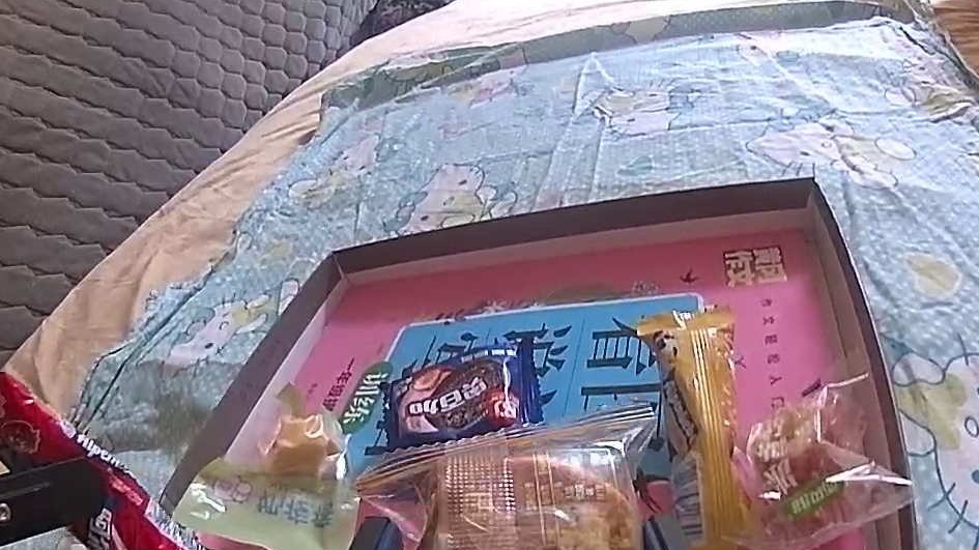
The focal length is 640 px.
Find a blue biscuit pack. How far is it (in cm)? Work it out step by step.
Pixel: (481, 393)
Edges: (385, 410), (537, 380)
Span in pixels = sqrt((537 - 385)**2 + (410 - 380)**2) = 155 px
Real span ~ 6.6 cm
Distance = focal length * real span / span in pixels = 640 * 6.6 / 155 = 27.3 cm
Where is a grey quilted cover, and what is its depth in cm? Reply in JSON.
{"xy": [21, 108], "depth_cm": 54.2}
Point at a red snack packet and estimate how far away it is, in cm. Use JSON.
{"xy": [130, 532], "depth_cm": 17.2}
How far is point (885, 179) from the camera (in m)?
0.33
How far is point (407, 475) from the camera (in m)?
0.12
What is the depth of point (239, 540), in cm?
23.9
